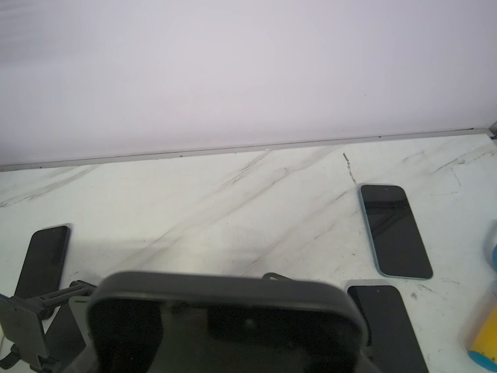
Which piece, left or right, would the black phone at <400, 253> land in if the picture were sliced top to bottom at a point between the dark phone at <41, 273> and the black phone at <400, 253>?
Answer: right
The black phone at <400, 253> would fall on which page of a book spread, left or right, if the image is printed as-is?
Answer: right
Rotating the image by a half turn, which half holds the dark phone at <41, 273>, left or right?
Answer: right
